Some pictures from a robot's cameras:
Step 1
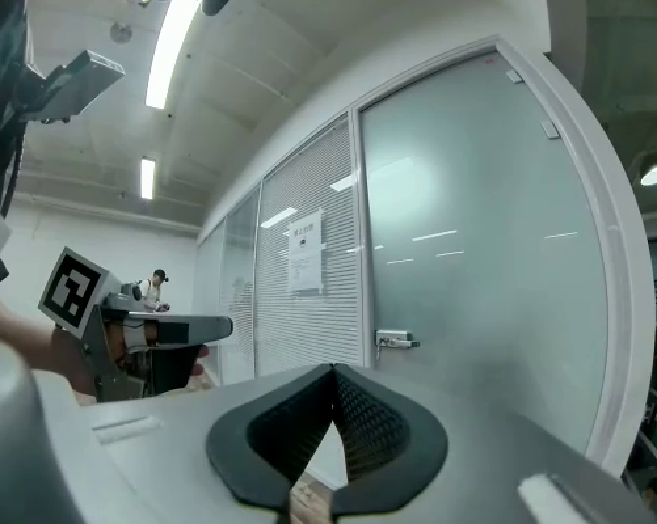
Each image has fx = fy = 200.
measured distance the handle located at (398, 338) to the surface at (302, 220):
84.9 cm
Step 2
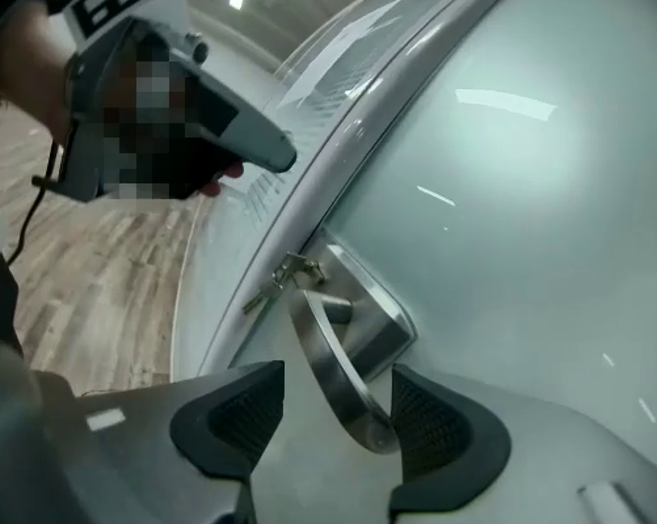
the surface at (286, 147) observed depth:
12.0 cm
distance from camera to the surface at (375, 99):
18.1 cm
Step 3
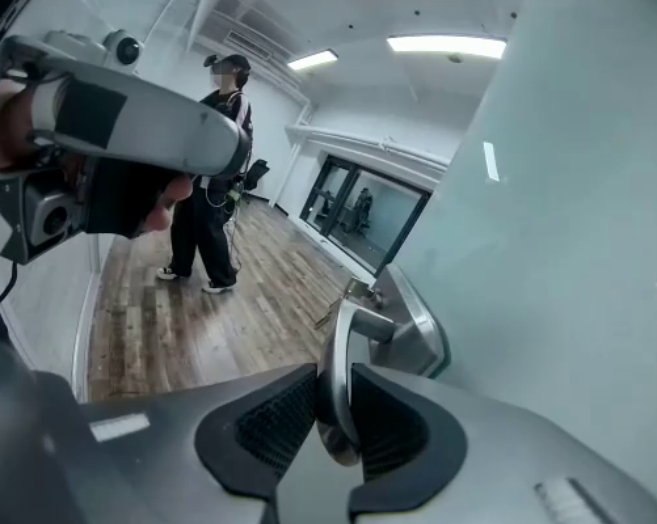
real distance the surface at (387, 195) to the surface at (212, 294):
273.1 cm
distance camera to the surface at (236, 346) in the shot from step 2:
27.1 cm
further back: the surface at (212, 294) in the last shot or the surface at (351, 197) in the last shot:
The surface at (351, 197) in the last shot
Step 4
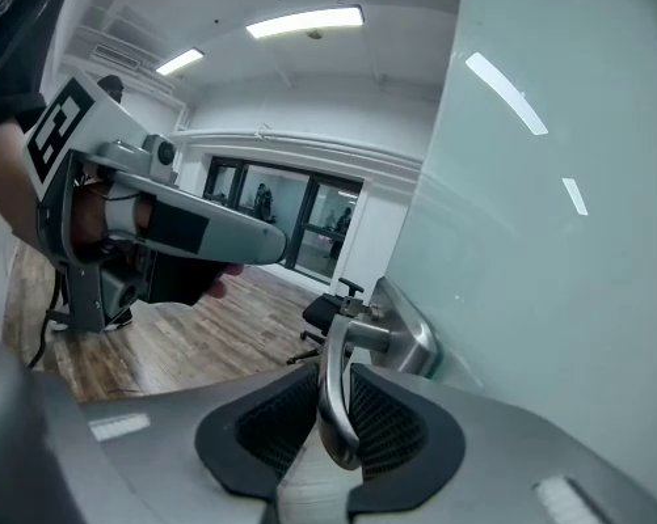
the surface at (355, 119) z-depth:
218.7 cm
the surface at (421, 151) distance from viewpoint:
201.4 cm
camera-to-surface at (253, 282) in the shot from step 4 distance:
235.1 cm
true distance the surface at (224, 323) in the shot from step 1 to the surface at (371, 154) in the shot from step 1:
101.7 cm
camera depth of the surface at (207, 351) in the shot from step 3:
97.3 cm
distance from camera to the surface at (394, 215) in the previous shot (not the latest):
288.5 cm
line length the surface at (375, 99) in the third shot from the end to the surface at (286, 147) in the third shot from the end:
14.4 cm
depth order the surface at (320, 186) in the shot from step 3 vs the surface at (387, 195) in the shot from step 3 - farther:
The surface at (320, 186) in the shot from step 3
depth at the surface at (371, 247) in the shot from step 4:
234.4 cm
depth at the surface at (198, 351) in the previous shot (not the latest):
94.4 cm
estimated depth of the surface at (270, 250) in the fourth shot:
11.4 cm
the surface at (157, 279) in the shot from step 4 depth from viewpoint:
11.1 cm
